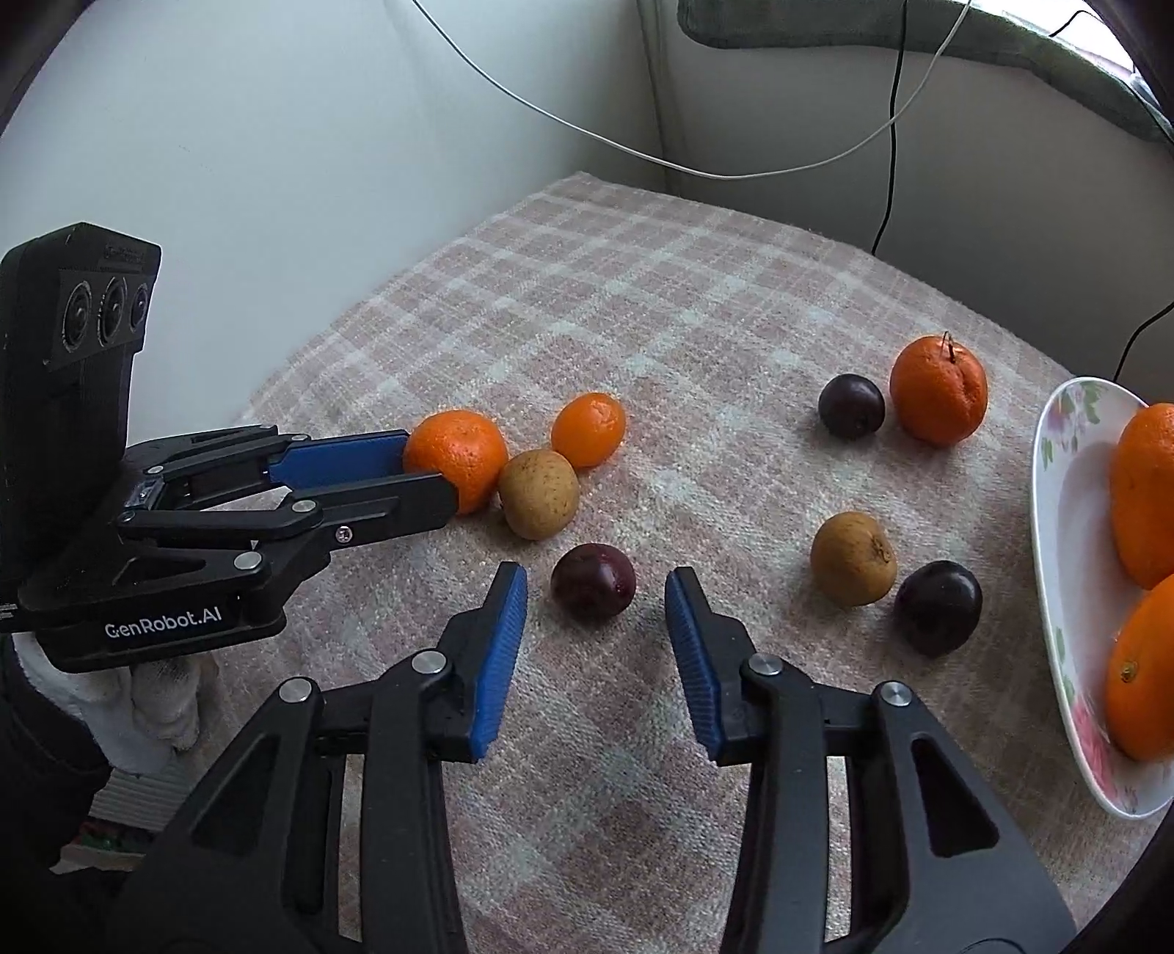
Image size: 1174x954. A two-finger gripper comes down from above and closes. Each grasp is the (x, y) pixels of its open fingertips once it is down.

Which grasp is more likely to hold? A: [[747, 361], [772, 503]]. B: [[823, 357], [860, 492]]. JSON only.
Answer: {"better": "B", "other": "misses"}

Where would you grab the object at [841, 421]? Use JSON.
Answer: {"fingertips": [[821, 376], [876, 464]]}

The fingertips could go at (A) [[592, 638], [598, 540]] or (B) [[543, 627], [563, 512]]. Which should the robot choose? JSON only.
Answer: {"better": "A", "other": "slips"}

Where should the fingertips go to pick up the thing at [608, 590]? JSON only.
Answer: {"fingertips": [[526, 619], [664, 553]]}

